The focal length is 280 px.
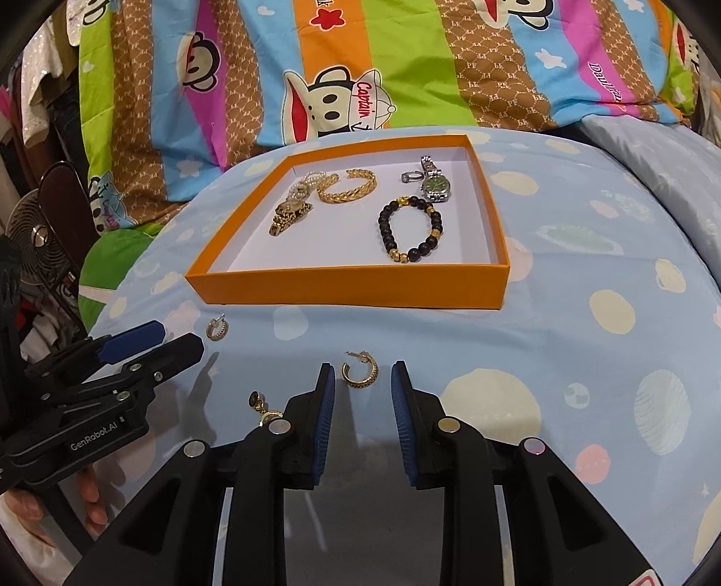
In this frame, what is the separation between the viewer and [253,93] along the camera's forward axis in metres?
0.480

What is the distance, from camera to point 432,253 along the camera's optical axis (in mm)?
181

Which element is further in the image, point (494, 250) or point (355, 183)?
point (355, 183)

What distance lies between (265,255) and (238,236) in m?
0.037

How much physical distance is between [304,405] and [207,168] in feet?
2.234

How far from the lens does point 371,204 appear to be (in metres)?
0.239

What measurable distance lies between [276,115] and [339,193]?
14.78 inches

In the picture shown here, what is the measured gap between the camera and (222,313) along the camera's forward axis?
19.0 centimetres

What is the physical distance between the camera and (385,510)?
9.0cm

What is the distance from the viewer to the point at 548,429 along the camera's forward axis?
9.3 cm

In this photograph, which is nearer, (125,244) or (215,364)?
(215,364)

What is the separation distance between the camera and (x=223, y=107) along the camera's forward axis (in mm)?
509

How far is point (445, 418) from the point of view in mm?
83

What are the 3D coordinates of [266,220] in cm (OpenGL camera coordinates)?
(-9.3, 7.2, -26.5)

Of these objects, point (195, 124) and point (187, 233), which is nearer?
point (187, 233)

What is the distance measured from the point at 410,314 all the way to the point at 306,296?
61mm

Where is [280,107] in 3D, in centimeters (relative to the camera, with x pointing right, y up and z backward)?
(-15.9, 37.0, -46.1)

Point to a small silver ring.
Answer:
(409,176)
